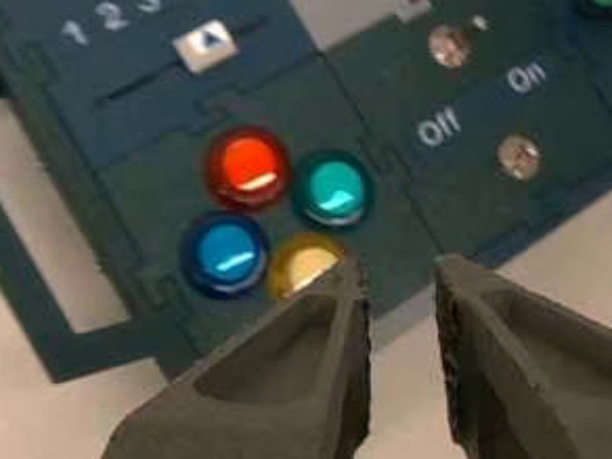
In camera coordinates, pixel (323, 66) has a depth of 36.1 centimeters.
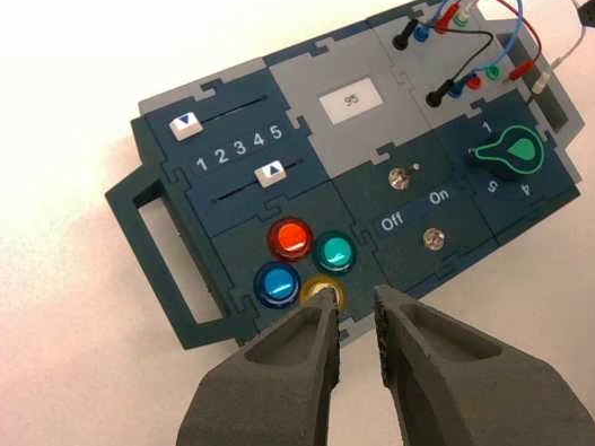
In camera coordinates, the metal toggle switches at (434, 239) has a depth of 37.5 centimeters.
